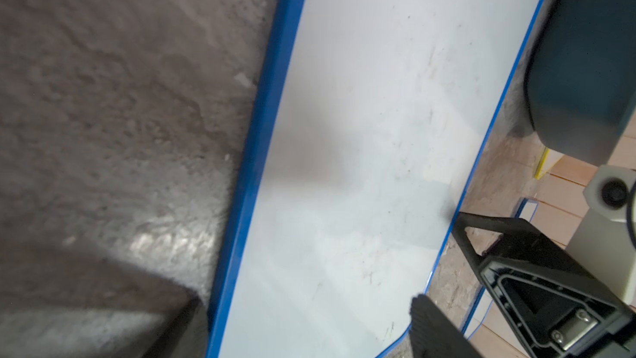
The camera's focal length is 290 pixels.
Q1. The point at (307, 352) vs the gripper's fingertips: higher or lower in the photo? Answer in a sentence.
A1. In the photo, the point at (307, 352) appears lower than the gripper's fingertips.

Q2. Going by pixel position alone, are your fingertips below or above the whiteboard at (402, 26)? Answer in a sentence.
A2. The fingertips appear below the whiteboard at (402, 26) in the photo.

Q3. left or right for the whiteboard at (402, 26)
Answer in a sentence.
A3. The whiteboard lies to the gripper's right.

